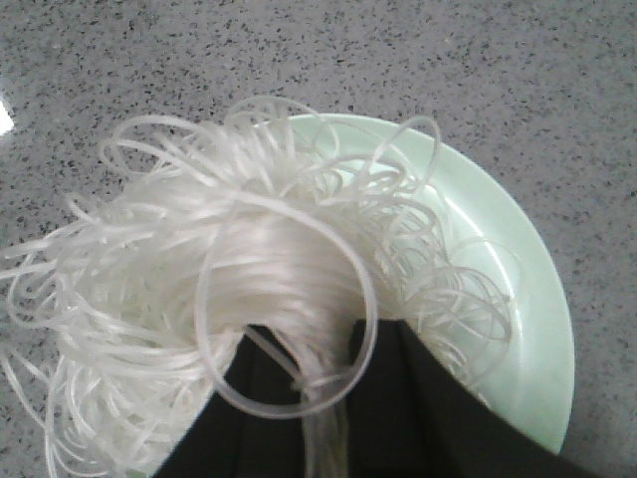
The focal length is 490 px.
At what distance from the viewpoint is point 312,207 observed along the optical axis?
127 mm

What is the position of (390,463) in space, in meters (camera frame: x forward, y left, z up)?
(0.072, -0.011, -0.034)

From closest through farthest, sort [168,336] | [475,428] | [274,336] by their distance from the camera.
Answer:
1. [475,428]
2. [274,336]
3. [168,336]

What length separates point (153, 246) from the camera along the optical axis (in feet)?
0.430

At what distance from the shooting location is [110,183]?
0.727 feet

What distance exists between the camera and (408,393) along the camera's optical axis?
0.279 ft

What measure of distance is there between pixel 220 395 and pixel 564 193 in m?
0.203

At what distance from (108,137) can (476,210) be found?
17.0 cm

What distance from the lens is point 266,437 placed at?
0.240 ft

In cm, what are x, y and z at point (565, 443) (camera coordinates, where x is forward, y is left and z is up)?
(19.2, -9.7, -8.4)

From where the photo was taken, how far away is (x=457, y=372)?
7.59 inches

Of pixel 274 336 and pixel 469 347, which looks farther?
pixel 469 347

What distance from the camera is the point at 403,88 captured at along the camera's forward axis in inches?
9.71

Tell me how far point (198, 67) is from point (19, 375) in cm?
15.8

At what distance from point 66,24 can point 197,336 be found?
0.682 feet

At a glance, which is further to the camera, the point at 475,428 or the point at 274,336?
the point at 274,336

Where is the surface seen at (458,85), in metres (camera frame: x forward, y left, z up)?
(0.249, -0.072, 0.072)

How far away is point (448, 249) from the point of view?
0.702ft

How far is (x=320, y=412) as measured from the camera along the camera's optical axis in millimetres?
91

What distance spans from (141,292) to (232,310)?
0.101 feet

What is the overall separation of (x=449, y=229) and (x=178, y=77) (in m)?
0.149

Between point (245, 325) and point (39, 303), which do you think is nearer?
point (245, 325)

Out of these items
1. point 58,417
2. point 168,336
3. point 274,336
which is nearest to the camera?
point 274,336
